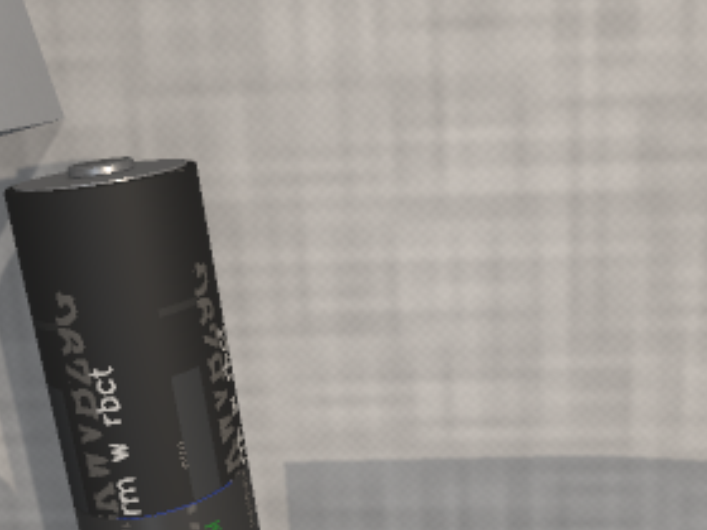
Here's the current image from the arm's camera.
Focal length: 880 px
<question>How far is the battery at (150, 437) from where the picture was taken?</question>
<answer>10.0 centimetres</answer>
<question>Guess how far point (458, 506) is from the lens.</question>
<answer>12.0 centimetres</answer>
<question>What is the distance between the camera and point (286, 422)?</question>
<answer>12.0 centimetres</answer>
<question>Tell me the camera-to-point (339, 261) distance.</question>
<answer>11.3 centimetres</answer>
